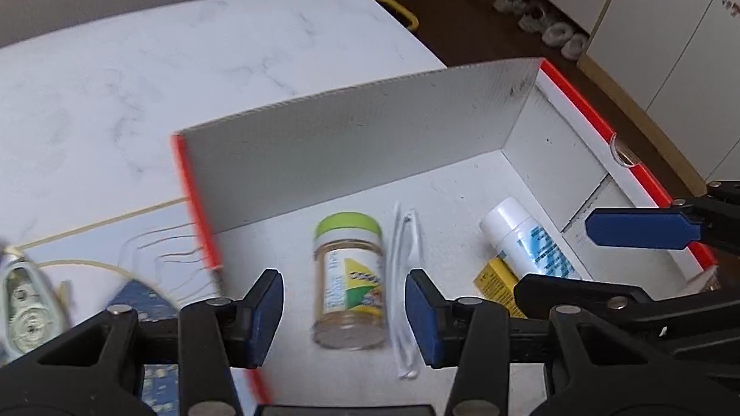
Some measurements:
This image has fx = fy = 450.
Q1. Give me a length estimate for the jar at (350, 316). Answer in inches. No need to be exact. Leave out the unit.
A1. 3

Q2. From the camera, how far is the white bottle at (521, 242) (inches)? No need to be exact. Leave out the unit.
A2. 10

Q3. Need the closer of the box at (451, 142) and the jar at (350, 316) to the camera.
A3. jar

